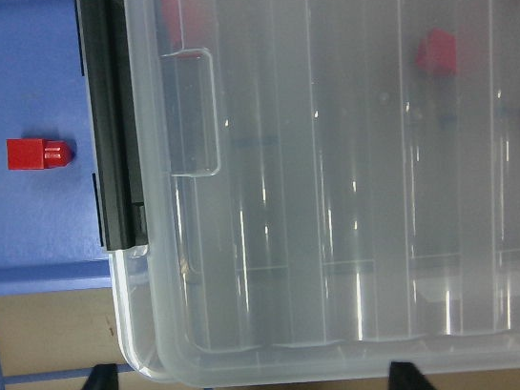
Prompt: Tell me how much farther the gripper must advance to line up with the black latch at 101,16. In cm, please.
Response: 15.4 cm

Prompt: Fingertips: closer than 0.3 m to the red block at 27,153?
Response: Nope

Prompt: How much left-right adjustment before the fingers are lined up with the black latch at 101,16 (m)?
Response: Left: 0.093 m

